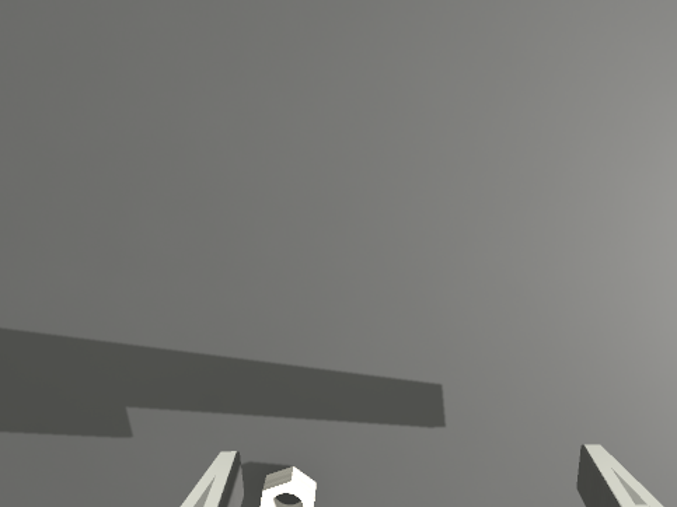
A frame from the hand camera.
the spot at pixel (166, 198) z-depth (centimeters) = 17.0
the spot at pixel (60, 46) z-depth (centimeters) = 16.2
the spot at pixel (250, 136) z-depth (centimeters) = 16.6
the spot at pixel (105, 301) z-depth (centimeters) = 17.7
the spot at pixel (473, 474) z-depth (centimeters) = 18.7
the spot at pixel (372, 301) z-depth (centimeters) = 17.5
